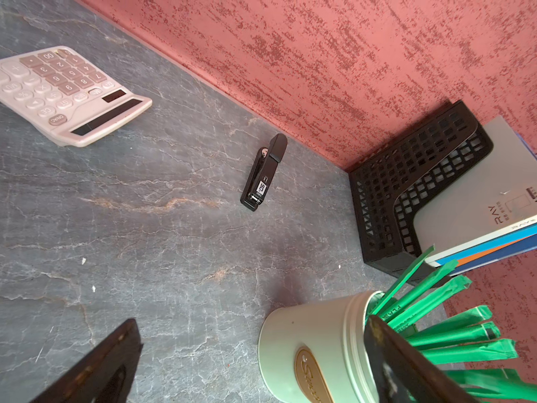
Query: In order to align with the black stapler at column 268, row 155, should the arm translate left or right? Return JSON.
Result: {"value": "right"}
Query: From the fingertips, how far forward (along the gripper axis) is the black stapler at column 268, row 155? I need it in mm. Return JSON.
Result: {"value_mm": 330}
